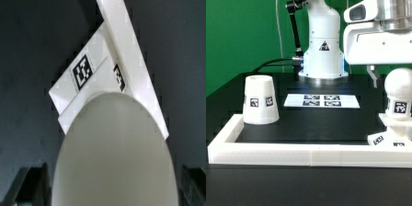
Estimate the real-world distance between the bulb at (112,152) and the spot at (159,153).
The Euclidean distance from the bulb at (112,152) to the spot at (159,153) measures 0.024 m.

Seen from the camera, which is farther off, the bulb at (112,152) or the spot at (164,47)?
Out of the bulb at (112,152) and the spot at (164,47), the one further from the camera is the spot at (164,47).

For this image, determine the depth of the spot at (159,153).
The depth at the spot at (159,153) is 0.074 m.

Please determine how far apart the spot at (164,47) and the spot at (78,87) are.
Straight-line distance, the spot at (164,47) to the spot at (78,87): 0.122 m.

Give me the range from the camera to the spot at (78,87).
The distance between the lens and the spot at (78,87) is 0.177 m.

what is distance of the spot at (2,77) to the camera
Measured from the camera, the spot at (2,77) is 0.182 m away.

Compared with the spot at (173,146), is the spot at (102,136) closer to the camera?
yes

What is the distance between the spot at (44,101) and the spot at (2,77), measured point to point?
Going straight from the spot at (44,101) to the spot at (2,77) covers 0.053 m.

